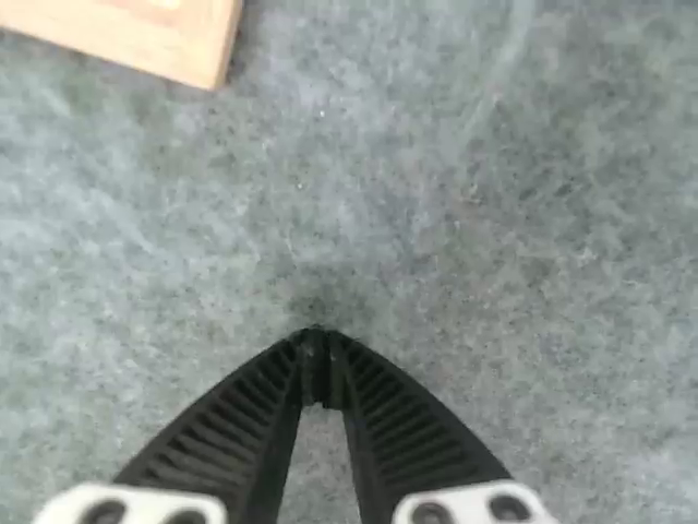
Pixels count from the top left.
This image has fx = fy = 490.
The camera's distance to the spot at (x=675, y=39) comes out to 103 millimeters.
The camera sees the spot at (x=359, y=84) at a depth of 102 millimeters.
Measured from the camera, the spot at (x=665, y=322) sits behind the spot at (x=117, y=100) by 21 millimeters.
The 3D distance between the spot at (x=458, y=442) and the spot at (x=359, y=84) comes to 73 millimeters.
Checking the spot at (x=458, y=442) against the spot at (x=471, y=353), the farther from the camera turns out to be the spot at (x=471, y=353).
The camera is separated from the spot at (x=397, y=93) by 103 millimeters.
